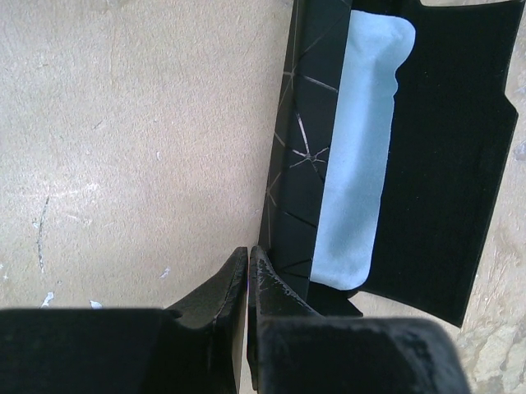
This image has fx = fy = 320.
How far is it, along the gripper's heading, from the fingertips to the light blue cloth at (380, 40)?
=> 81mm.
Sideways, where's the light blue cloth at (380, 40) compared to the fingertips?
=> Right 65mm.
